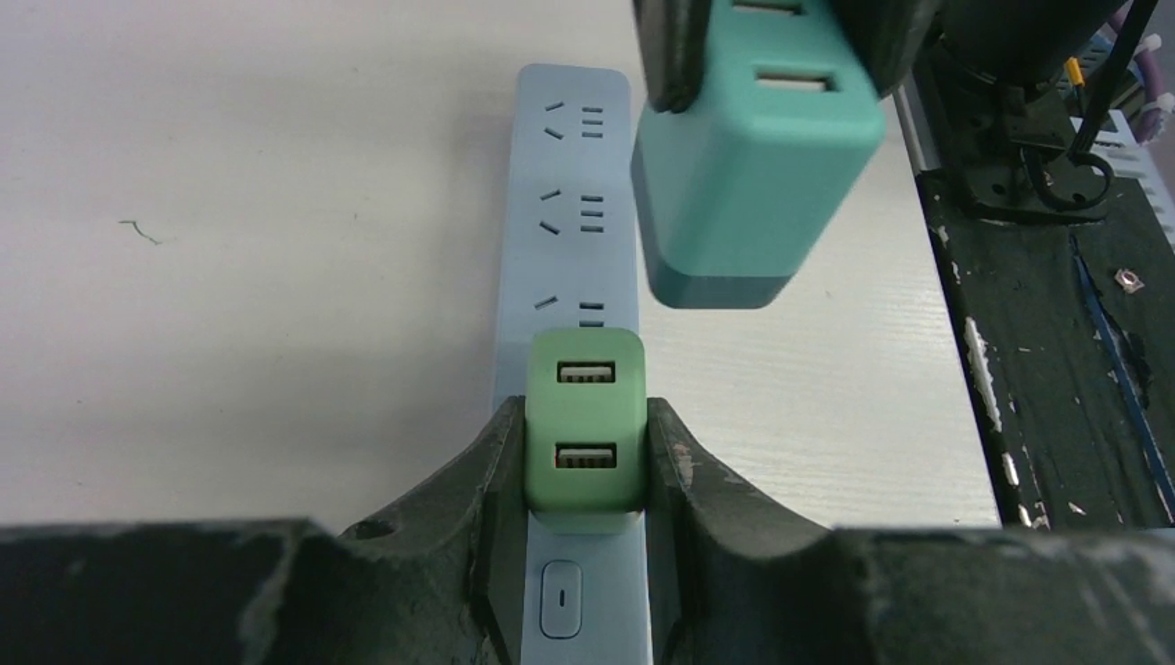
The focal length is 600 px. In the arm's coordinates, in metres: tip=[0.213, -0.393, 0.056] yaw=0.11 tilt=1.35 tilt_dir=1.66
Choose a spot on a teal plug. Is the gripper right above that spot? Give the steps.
Teal plug: pixel (748, 165)
Spot straight below the gripper: (589, 409)
Offset right in the image ~ 0.016 m
Offset up in the image ~ 0.007 m
Image right, in the arm's axes = (cos(yaw), sin(yaw)) = (cos(0.11), sin(0.11)) = (0.994, 0.110)
Image up, in the arm's axes = (-sin(yaw), cos(yaw)) = (-0.110, 0.994)
Move = offset right * image right + offset up * image up = 0.016 * (0.994, 0.110) + 0.007 * (-0.110, 0.994) = (0.015, 0.009) m
Target = tip + move = (0.213, -0.393) + (0.015, 0.009) = (0.228, -0.384) m
Length of the move = sqrt(0.015**2 + 0.009**2) = 0.017 m
Lined up (within 0.02 m)? 0.017 < 0.02, so yes
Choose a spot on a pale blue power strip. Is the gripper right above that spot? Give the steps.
Pale blue power strip: pixel (568, 245)
Spot straight below the gripper: (589, 409)
Offset right in the image ~ -0.004 m
Offset up in the image ~ 0.064 m
Image right, in the arm's axes = (cos(yaw), sin(yaw)) = (cos(0.11), sin(0.11)) = (0.994, 0.110)
Image up, in the arm's axes = (-sin(yaw), cos(yaw)) = (-0.110, 0.994)
Move = offset right * image right + offset up * image up = -0.004 * (0.994, 0.110) + 0.064 * (-0.110, 0.994) = (-0.011, 0.063) m
Target = tip + move = (0.213, -0.393) + (-0.011, 0.063) = (0.202, -0.330) m
Length of the move = sqrt((-0.011)**2 + 0.063**2) = 0.064 m
Lined up (within 0.02 m)? 0.064 >= 0.02, so no
